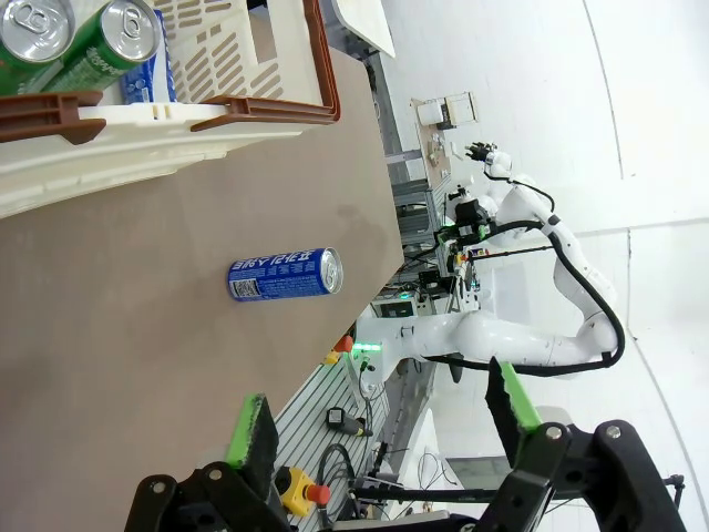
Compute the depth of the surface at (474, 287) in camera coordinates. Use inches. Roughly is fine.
123 inches from the camera.

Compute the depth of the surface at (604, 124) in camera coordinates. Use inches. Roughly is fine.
143 inches from the camera.

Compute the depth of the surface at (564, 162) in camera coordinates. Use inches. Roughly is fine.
156 inches from the camera.

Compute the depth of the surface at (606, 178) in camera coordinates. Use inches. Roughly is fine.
150 inches from the camera.

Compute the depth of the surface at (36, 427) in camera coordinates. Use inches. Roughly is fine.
9 inches from the camera.

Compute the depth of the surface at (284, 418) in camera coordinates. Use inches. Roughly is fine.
31 inches from the camera.

